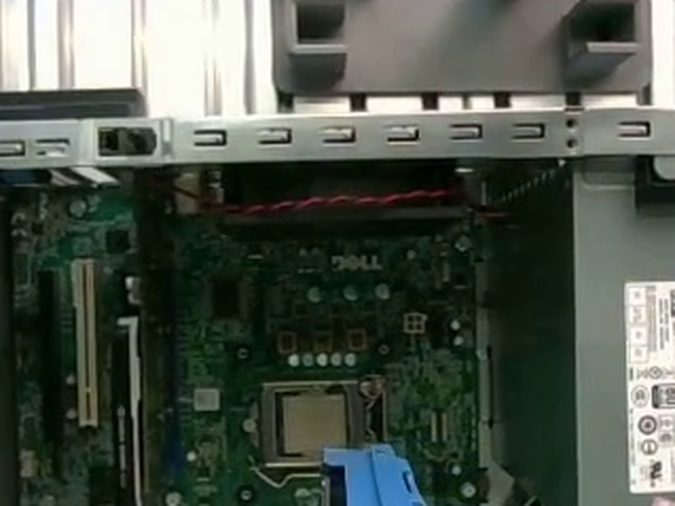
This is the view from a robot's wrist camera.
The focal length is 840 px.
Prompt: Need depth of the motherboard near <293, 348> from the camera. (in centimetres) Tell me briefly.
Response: Somewhere near 43.3 centimetres.

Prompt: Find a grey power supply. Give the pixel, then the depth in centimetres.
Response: <652, 348>, 30.5 centimetres

